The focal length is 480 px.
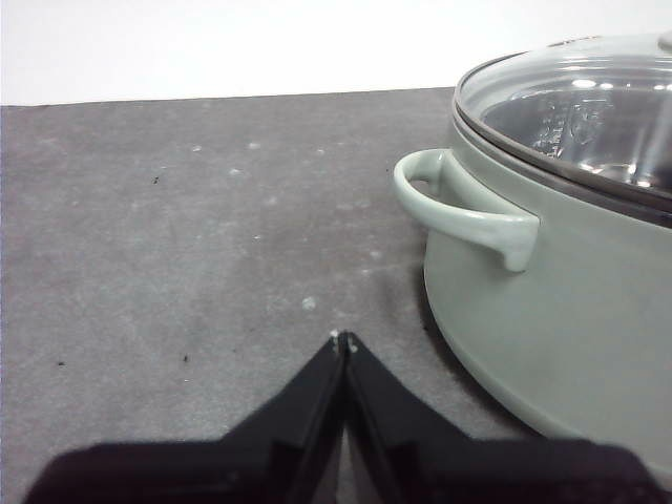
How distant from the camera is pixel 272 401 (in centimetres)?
9.2

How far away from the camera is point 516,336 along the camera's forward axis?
206 millimetres

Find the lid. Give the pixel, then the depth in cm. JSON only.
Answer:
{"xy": [587, 106], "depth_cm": 31.0}

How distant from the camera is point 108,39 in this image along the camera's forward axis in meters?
0.662

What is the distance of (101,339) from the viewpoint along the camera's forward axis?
302 mm

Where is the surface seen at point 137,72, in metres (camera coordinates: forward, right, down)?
(0.690, -0.297, -0.259)

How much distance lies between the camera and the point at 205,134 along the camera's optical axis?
0.592 m

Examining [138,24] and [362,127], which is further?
[138,24]

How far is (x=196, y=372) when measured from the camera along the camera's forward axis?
279 millimetres

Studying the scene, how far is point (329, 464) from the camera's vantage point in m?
0.103

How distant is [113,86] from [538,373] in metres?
0.708

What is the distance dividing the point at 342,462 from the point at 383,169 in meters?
0.336

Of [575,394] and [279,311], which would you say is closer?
[575,394]

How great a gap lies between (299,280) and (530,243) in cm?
19.9

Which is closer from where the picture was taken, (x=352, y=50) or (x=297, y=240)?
(x=297, y=240)

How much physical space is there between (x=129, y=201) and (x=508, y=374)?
1.238 ft

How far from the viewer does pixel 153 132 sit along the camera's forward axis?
598mm

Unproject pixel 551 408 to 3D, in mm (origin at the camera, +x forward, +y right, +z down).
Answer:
(204, 88, 67)
